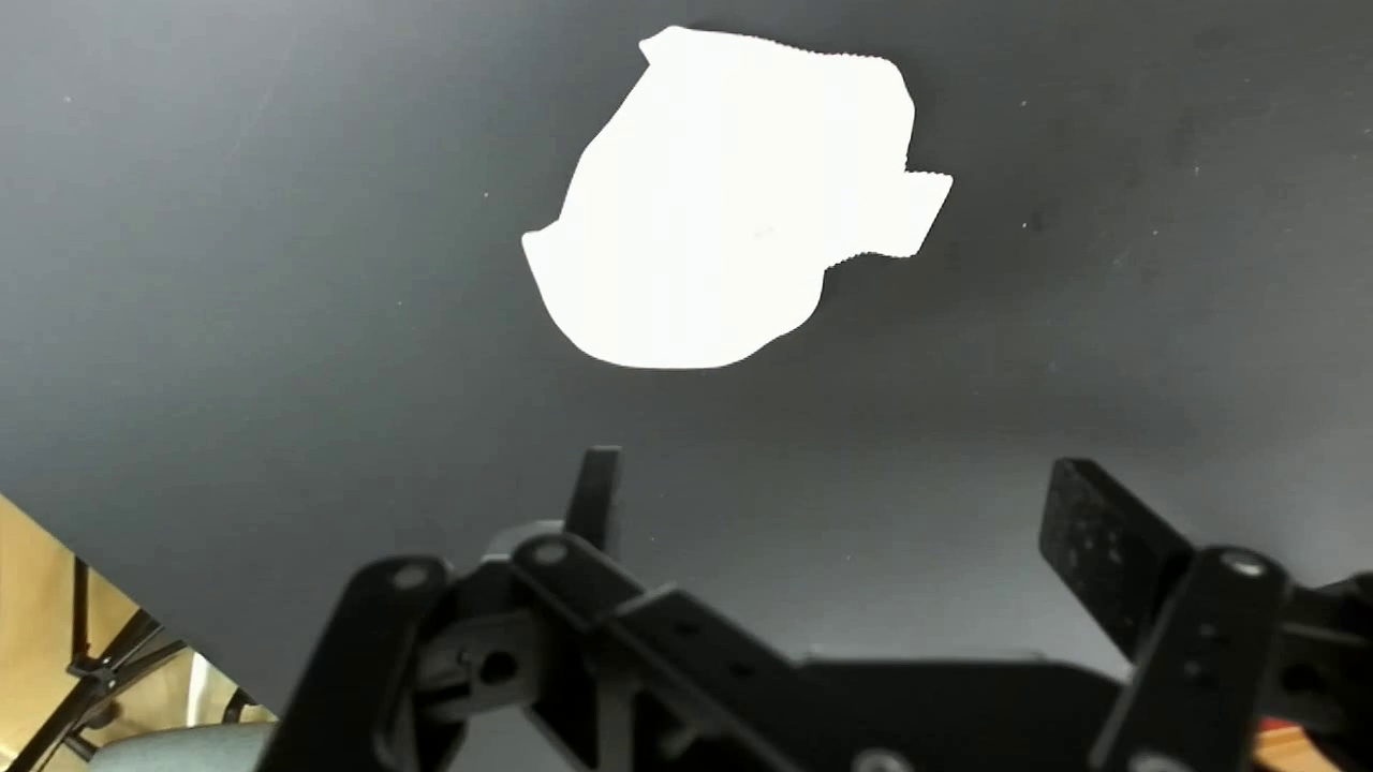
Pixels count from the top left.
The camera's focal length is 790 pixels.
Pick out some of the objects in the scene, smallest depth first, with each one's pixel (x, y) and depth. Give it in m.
white candy wrapper: [703, 224], 0.305 m
black metal tripod: [142, 646], 1.072 m

